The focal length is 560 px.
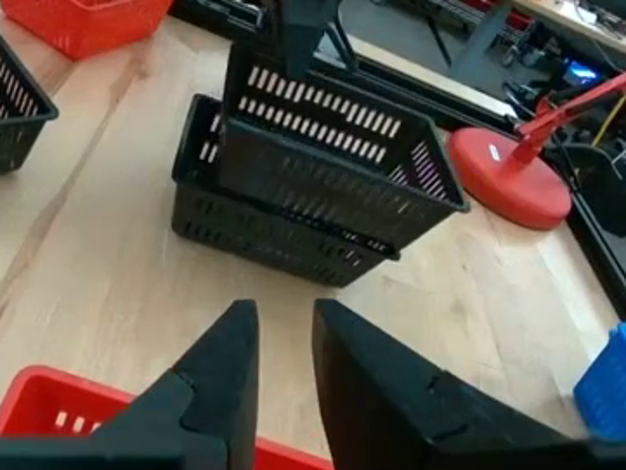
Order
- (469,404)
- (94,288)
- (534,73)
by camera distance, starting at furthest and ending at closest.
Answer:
(534,73), (94,288), (469,404)

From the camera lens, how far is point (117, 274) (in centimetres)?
31.8

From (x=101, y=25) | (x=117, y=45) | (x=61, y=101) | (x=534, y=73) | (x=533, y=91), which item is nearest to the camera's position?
(x=61, y=101)

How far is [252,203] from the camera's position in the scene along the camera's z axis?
33.6 centimetres

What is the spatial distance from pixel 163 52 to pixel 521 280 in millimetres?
392

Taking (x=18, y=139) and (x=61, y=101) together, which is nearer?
(x=18, y=139)

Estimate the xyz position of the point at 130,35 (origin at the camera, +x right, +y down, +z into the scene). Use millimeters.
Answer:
(-170, -187, 507)

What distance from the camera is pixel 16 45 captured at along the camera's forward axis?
0.434 metres

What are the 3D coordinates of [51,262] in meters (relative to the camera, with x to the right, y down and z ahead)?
(-0.148, 0.016, 0.301)

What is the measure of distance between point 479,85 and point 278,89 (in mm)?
3261

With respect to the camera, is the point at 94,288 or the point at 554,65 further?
the point at 554,65

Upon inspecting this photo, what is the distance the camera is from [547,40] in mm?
3699

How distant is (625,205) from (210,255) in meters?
2.946

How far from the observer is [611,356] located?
409 mm

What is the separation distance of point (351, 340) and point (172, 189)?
330 millimetres

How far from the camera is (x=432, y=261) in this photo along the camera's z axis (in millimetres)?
483

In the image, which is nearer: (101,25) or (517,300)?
(101,25)

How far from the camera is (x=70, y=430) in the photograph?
20.6cm

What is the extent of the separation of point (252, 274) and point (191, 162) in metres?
0.084

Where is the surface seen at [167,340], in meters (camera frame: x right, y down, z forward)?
(-0.081, 0.058, 0.304)

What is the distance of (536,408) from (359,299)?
139mm

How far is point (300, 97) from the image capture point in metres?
0.420

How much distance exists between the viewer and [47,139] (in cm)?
37.2
